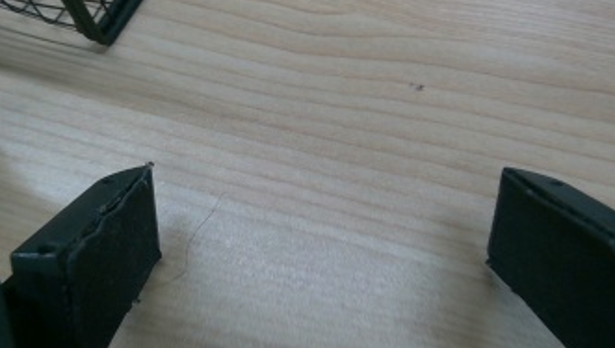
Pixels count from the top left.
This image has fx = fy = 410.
[request] what depth is the spot at (487, 108) at
Tell me briefly.
[reply] About 126 millimeters.
[request] what depth is the spot at (532, 185) at
Tell me briefly.
[reply] About 79 millimeters.
[request] what depth is the spot at (608, 146) at
Tell me briefly.
[reply] About 123 millimeters.
[request] what depth is the spot at (361, 28) at
Tell me briefly.
[reply] About 137 millimeters.
[request] what depth is the spot at (597, 92) at
Tell me briefly.
[reply] About 132 millimeters.
[request] what depth is the spot at (469, 134) at
Tell me briefly.
[reply] About 122 millimeters.
